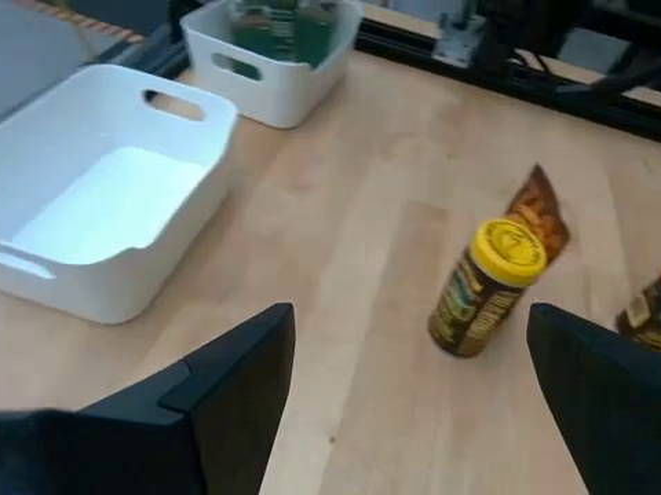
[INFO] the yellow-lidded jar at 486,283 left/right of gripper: right
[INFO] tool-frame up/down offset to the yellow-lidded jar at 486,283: down: 61 mm
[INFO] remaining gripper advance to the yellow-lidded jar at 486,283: 164 mm
